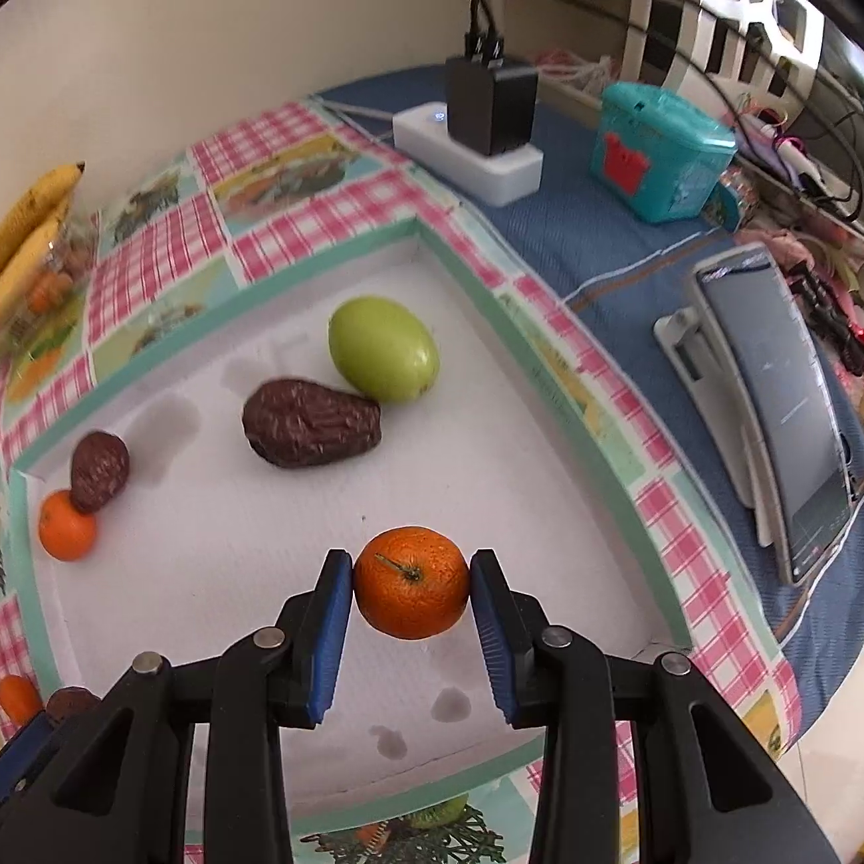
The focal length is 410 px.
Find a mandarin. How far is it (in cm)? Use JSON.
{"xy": [410, 582], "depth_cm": 10.3}
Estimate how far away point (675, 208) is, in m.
0.187
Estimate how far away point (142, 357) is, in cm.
17.1
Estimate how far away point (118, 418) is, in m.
0.189
